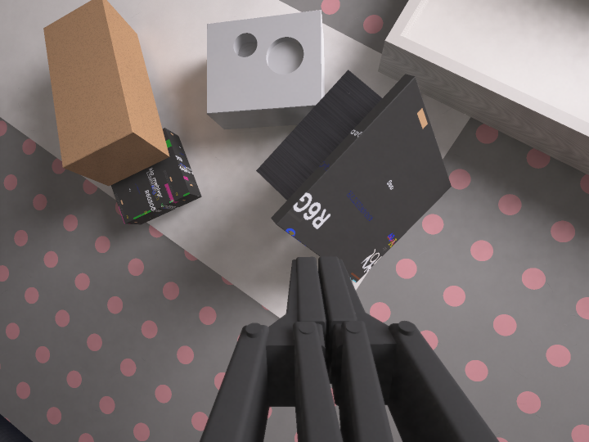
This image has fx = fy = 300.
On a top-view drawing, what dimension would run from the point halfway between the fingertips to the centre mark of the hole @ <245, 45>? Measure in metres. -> 0.205
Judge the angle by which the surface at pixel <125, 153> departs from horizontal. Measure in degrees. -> 79
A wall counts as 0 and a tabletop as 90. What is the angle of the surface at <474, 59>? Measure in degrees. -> 90
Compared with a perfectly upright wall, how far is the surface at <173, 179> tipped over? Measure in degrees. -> 90
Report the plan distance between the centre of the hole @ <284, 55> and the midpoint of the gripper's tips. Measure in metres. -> 0.182
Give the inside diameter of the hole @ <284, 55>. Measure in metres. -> 0.034
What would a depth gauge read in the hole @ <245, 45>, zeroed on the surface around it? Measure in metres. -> 0.013
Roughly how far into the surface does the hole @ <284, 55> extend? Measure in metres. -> 0.006
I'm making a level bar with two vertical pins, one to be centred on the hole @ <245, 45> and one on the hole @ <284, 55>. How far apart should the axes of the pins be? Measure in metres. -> 0.038
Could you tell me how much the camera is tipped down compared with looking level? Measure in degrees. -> 81
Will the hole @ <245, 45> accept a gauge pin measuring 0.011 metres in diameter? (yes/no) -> Yes.
